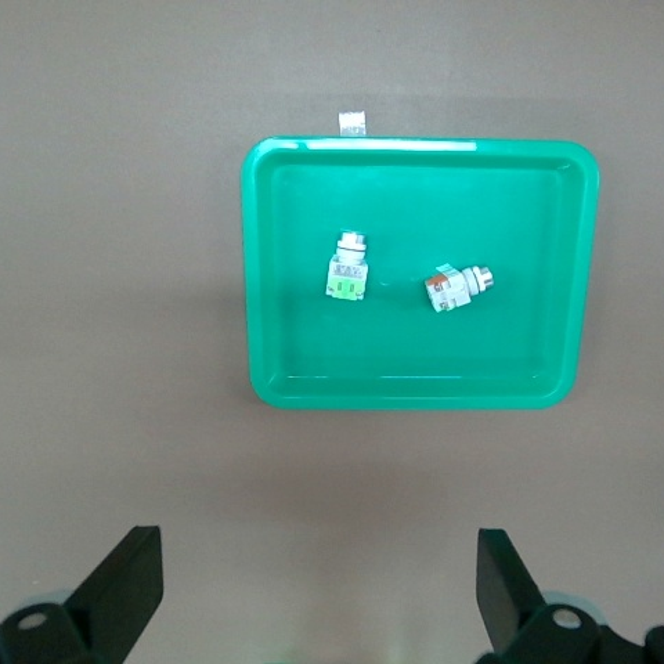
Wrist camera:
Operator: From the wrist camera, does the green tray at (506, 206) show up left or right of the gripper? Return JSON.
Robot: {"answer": "right"}
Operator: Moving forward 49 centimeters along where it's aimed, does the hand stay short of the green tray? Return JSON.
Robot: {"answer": false}
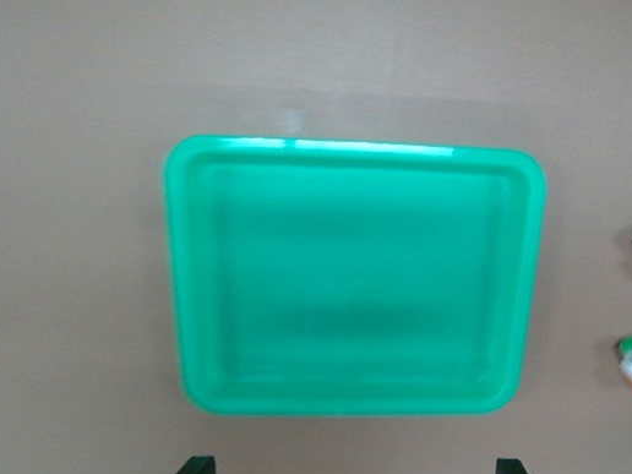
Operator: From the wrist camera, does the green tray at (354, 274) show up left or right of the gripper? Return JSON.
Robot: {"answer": "left"}
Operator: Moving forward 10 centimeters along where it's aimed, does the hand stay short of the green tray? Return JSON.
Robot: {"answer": true}
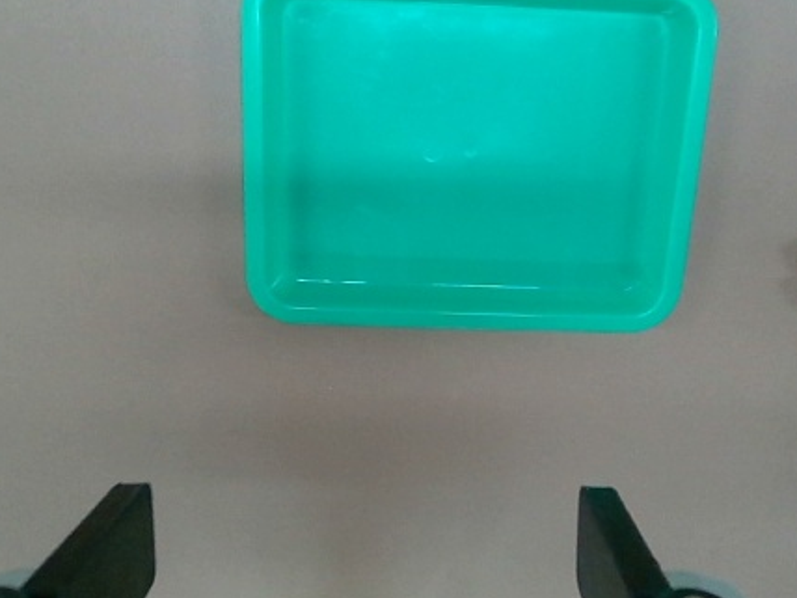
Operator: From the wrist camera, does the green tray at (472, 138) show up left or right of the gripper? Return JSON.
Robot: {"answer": "right"}
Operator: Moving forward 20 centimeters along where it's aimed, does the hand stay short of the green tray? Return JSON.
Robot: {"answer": true}
